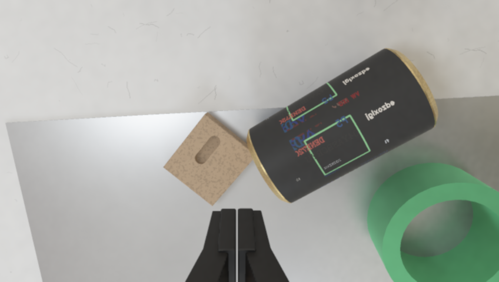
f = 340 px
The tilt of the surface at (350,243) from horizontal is 0°.
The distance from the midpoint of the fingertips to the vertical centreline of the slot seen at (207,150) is 4.3 centimetres.
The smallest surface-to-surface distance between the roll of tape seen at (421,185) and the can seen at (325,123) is 3.5 centimetres.
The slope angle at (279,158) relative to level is 15°.
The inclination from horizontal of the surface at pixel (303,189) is 40°.
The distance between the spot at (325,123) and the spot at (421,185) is 9.3 centimetres.
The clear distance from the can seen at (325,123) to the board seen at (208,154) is 0.6 centimetres.
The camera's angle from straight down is 14°.
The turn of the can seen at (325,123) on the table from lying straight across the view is 32°.
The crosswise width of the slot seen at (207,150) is 1.0 centimetres.
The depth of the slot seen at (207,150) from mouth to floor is 0.5 centimetres.
